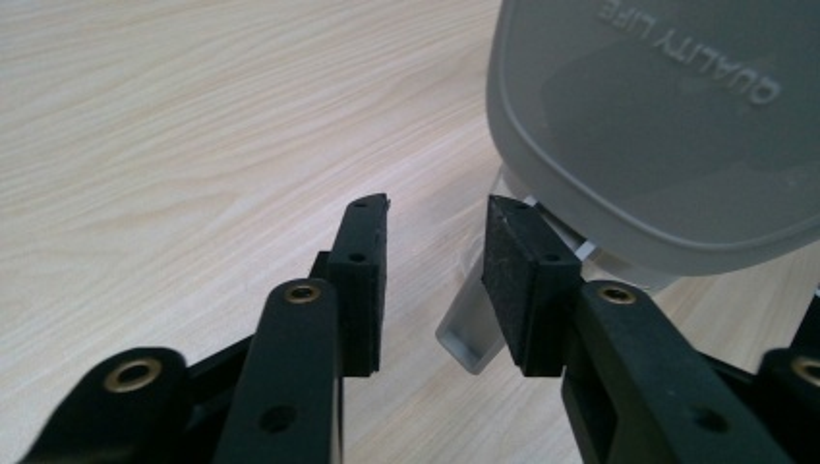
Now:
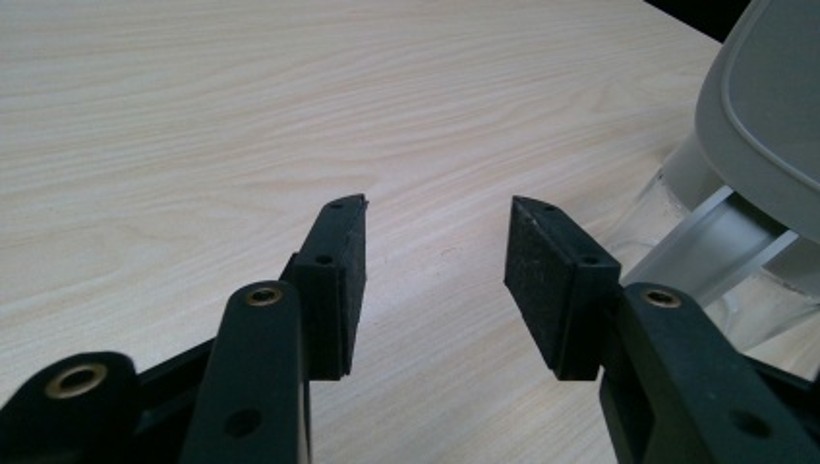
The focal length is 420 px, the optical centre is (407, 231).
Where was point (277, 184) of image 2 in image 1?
[127, 223]
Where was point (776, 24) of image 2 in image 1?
[530, 33]
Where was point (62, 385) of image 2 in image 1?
on the gripper
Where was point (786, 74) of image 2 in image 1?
[551, 86]
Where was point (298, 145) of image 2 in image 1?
[150, 172]
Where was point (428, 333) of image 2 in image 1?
hidden
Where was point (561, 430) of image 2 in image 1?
[438, 433]
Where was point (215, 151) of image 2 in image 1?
[51, 197]
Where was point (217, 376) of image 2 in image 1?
on the gripper
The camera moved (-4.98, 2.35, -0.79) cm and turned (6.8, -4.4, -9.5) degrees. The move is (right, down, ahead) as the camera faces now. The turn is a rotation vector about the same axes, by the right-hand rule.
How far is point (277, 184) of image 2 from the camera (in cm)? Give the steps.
Match in image 1: (127, 223)
Lens distortion: small
With the camera's turn undone = (127, 223) rotated by (-6.8, 4.4, 9.5) degrees = (172, 231)
Shift in x = 172 - 277 = -105 px
Pixels from centre = 172 - 407 = -235 px
Depth = (focal length · move right - pixels from centre · move ahead) / shift = (420 · (-4.98) - (-235) · (-0.79)) / (-105) = (-2091.6 - 185.65) / (-105) = -2277.25 / (-105) = 21.7 cm
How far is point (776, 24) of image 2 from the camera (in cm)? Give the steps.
Match in image 1: (530, 33)
Lens distortion: small
With the camera's turn undone = (530, 33) rotated by (-6.8, 4.4, 9.5) degrees = (586, 111)
Shift in x = 586 - 776 = -190 px
Pixels from centre = 586 - 407 = 179 px
Depth = (focal length · move right - pixels from centre · move ahead) / shift = (420 · (-4.98) - 179 · (-0.79)) / (-190) = (-2091.6 - (-141.41)) / (-190) = -1950.19 / (-190) = 10.3 cm
